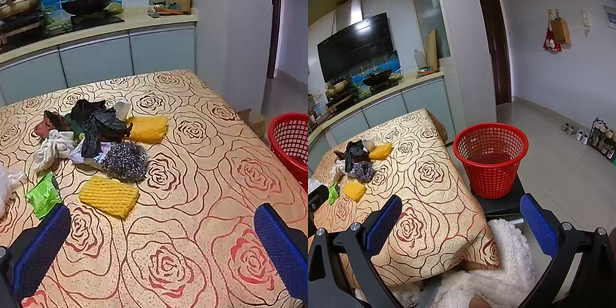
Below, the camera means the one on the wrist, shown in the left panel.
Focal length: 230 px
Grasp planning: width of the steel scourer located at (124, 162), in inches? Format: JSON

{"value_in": 2.5}

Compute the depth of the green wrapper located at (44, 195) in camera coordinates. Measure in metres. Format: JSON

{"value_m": 0.286}

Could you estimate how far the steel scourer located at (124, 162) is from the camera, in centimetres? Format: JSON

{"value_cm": 31.7}

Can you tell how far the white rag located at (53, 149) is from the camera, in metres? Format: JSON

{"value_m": 0.345}

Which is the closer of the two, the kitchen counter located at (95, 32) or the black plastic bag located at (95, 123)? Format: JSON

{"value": "black plastic bag"}

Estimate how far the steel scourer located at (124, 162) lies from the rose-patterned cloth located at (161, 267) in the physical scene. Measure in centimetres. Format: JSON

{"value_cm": 15.3}

